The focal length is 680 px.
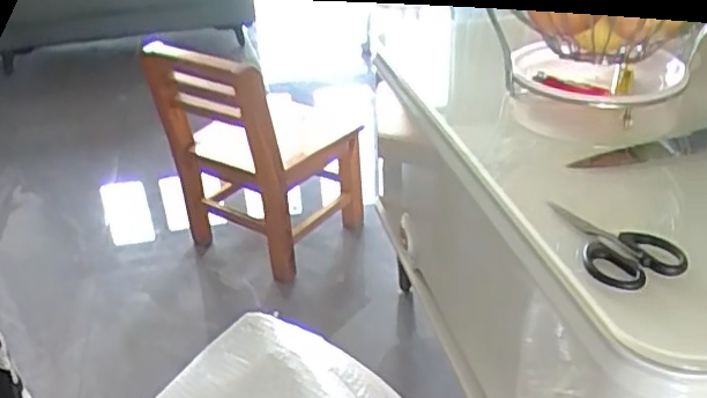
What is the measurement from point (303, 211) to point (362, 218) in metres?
0.206

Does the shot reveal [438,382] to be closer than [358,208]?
Yes

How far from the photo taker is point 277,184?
3.938ft

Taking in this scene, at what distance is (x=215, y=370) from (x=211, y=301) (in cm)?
44.5

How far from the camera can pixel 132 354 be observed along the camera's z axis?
3.968 ft

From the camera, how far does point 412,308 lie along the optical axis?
1.218m

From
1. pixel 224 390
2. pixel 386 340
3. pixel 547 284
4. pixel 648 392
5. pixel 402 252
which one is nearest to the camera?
pixel 648 392

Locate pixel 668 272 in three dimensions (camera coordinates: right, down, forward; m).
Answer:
(0.220, 0.051, 0.478)

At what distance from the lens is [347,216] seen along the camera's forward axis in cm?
142.0

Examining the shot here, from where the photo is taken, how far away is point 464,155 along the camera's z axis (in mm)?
685

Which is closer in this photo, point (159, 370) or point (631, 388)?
point (631, 388)

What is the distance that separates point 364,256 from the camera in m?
1.415

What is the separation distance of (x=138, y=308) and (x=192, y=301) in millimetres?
115

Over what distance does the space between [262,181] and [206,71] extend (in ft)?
0.684

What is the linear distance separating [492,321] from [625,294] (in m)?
0.758

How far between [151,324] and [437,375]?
0.517 metres

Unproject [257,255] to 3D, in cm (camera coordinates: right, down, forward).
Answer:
(-18.5, 10.7, 130.6)

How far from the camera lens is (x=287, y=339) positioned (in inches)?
34.78

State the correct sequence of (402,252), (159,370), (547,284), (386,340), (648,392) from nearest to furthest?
(648,392) → (547,284) → (402,252) → (159,370) → (386,340)

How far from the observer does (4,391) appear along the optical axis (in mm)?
210

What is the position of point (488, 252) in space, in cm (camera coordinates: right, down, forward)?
(21.6, 8.6, 109.9)

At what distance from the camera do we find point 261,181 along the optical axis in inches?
46.84

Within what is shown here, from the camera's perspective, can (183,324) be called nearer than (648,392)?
No
